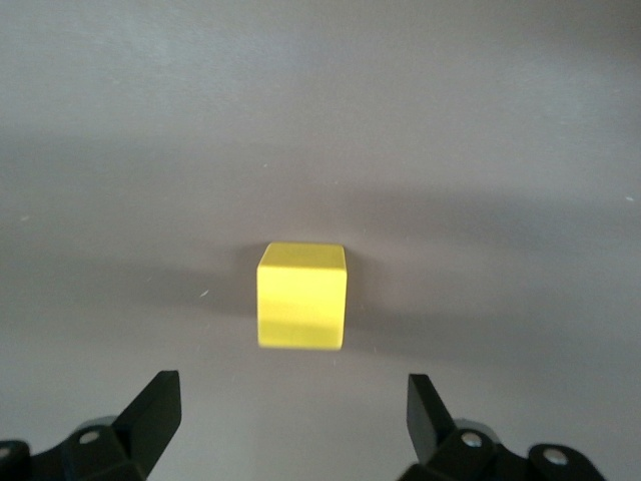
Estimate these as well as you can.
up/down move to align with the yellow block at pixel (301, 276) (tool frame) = up by 3.5 cm
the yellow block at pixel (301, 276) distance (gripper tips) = 6.4 cm
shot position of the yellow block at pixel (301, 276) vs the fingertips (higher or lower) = higher
